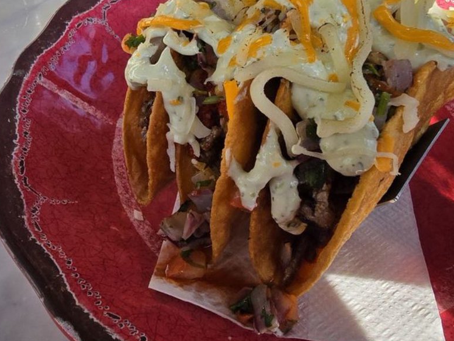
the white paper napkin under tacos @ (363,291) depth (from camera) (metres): 0.31
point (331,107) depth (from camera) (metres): 0.28
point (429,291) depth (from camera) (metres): 0.31
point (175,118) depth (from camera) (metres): 0.31
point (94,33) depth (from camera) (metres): 0.40
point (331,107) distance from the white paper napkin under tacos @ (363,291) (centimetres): 9
